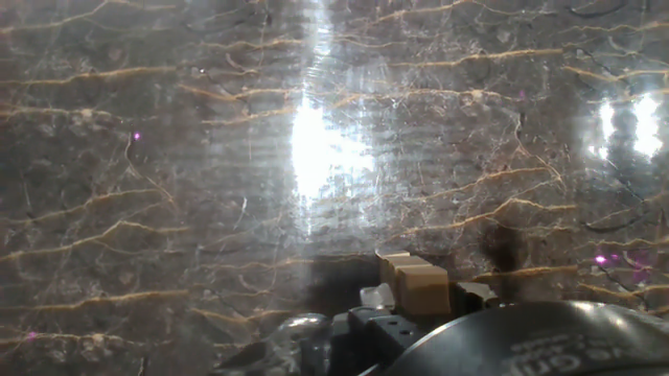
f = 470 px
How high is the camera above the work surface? The camera is at 317 millimetres.
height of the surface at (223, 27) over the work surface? Its height is 0 millimetres.
